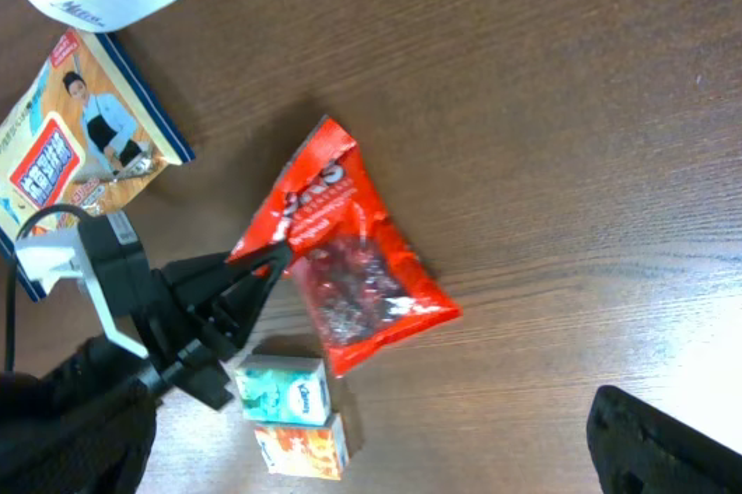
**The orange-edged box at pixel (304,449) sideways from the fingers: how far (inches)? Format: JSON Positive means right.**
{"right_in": -2.2}

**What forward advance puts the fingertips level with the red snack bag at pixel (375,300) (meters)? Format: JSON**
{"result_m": 0.207}

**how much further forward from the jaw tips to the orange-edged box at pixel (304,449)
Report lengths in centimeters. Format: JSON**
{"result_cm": 20.4}

